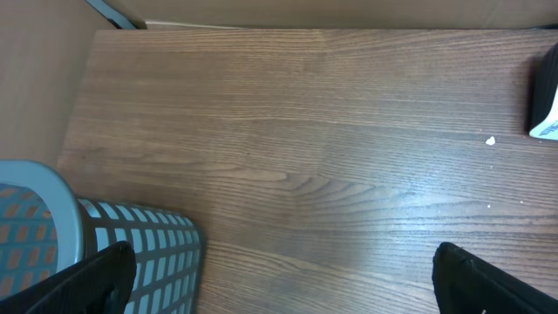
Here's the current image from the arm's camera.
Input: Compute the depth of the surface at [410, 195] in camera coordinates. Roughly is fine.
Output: 40 cm
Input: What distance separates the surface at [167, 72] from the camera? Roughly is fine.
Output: 54 cm
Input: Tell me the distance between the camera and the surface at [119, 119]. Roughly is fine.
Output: 54 cm
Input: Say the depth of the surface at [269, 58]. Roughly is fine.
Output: 50 cm
